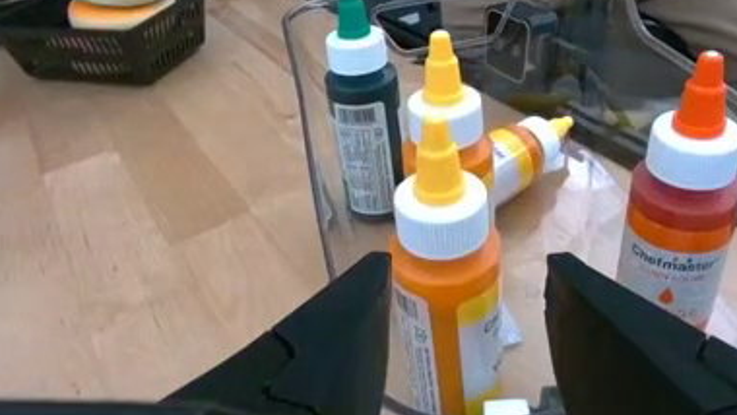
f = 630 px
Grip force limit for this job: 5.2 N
**Note to self: check how much farther point 72,105 is from the camera than point 76,251. (in cm)**
15.5 centimeters

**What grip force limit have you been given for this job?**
5.2 N

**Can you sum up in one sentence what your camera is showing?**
My dark gripper fingers are in front of several food-colouring-style bottles with pointed caps, some in a clear plastic container, with a black basket in the background.

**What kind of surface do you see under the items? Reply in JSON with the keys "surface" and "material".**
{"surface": "tabletop", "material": "light wood"}

